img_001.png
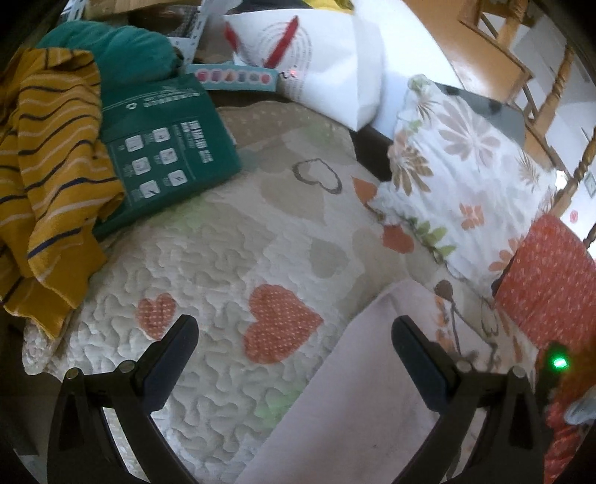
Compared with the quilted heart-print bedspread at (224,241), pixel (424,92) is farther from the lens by fourteen centimetres.
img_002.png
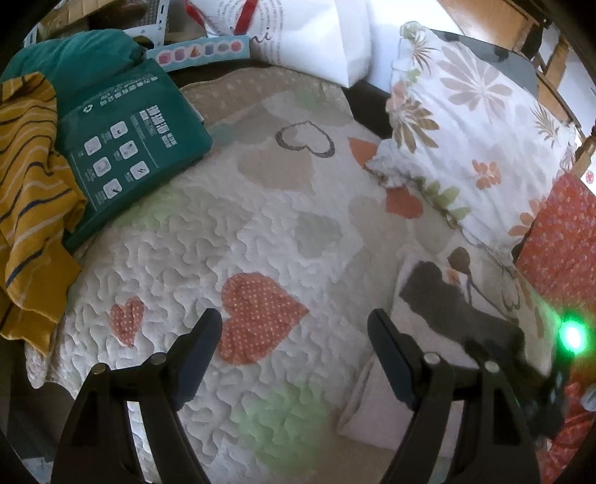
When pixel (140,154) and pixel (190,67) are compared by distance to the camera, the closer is pixel (140,154).
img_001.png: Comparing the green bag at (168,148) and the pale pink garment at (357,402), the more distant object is the green bag.
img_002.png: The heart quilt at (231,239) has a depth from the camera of twenty-four centimetres.
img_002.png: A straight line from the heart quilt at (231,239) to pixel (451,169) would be forty centimetres long.
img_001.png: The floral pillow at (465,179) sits thirty-nine centimetres from the camera.
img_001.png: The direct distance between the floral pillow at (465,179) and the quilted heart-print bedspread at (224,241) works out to fifty-one centimetres.
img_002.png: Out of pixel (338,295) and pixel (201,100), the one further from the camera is pixel (201,100).
